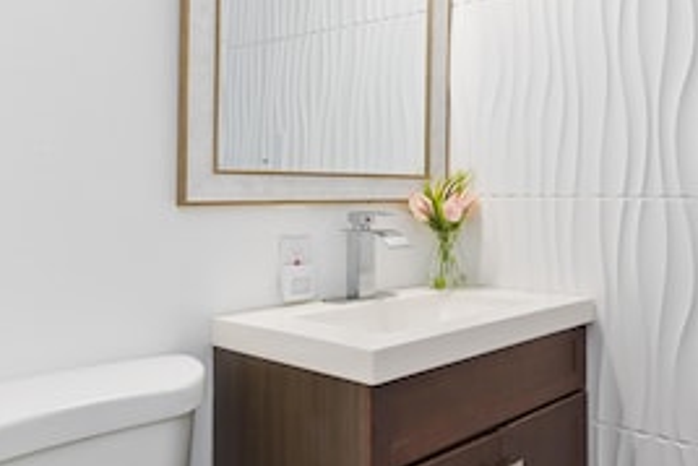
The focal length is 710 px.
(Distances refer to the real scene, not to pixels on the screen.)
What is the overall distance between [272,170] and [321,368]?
505mm

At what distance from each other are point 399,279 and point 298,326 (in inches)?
21.3

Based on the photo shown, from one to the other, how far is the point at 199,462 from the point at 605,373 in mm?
831

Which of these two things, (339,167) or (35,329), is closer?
(35,329)

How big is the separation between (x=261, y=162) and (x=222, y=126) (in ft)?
0.36

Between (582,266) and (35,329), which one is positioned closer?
(35,329)

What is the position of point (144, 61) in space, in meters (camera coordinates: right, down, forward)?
(-0.34, -0.31, 1.39)

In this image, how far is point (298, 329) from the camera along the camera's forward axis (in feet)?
4.24

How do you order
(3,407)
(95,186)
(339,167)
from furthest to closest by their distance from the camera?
(339,167)
(95,186)
(3,407)

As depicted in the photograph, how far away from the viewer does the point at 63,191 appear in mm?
1318

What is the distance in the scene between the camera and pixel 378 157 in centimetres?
173

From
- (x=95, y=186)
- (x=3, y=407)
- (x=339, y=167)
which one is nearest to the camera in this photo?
(x=3, y=407)

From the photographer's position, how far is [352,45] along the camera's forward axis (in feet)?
5.48

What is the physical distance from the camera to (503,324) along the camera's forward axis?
1.29 m

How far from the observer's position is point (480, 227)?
1768 millimetres

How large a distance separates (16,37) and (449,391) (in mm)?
887

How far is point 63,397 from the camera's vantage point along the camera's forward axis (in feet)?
3.82

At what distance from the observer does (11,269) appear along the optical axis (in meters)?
1.28

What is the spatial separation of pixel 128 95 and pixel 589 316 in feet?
3.27

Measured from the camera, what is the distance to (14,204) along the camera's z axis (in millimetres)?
1274

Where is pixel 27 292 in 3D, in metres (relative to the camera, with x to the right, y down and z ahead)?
(-0.48, 0.09, 1.29)

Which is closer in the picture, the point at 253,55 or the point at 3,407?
the point at 3,407

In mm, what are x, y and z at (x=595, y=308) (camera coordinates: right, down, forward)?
(544, 169, 1499)
